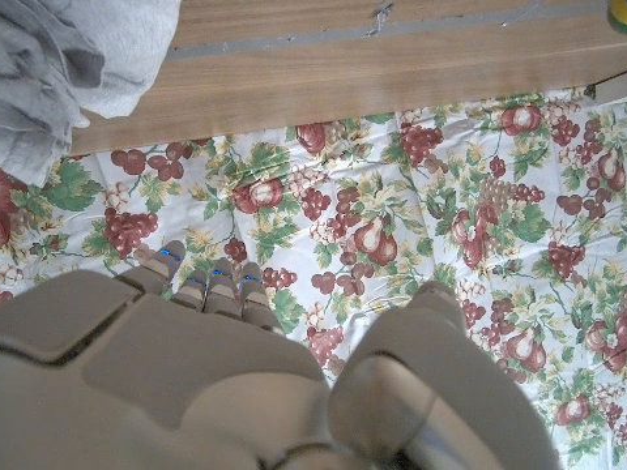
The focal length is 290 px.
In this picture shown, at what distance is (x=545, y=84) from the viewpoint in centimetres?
63.8

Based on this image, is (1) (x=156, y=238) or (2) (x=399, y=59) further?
(1) (x=156, y=238)

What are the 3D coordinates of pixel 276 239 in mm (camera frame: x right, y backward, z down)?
(-73, -531, 8)

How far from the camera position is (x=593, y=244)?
0.734 metres

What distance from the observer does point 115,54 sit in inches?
6.69

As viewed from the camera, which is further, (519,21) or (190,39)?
(519,21)

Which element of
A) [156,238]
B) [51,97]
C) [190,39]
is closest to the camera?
[51,97]

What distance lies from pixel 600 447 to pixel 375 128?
837 mm

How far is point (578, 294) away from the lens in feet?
2.383

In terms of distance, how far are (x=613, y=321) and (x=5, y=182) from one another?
4.084 feet

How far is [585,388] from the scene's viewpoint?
2.414 ft

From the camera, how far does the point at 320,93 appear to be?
1.384 feet

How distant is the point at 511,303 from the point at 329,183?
1.534 ft

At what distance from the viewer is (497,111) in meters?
0.658

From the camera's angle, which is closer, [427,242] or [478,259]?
[427,242]

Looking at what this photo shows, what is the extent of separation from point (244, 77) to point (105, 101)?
0.153 metres

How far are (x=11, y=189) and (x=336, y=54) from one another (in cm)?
54.5

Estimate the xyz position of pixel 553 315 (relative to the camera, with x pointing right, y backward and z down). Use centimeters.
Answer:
(51.1, -71.2, 16.3)

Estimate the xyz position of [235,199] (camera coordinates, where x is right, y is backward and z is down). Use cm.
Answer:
(-14.3, -50.9, -6.0)

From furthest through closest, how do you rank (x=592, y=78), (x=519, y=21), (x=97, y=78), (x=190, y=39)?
(x=592, y=78) → (x=519, y=21) → (x=190, y=39) → (x=97, y=78)

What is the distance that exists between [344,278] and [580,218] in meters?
0.538

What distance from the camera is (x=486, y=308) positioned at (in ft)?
2.249

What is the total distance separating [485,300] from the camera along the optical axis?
2.250 ft
